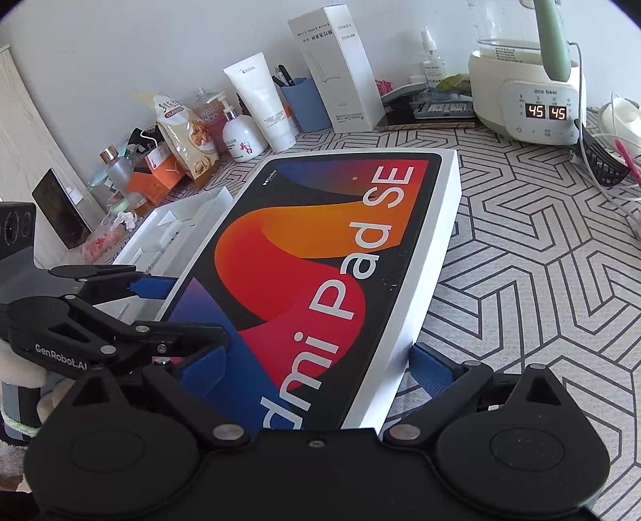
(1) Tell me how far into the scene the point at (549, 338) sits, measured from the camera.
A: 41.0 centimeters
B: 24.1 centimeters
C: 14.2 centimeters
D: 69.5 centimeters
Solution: C
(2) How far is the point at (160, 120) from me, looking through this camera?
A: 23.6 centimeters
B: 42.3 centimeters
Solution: B
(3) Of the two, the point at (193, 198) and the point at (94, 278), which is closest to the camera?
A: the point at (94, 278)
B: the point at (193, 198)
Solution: A
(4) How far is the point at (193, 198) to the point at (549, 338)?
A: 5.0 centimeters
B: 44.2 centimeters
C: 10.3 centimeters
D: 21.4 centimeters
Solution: B
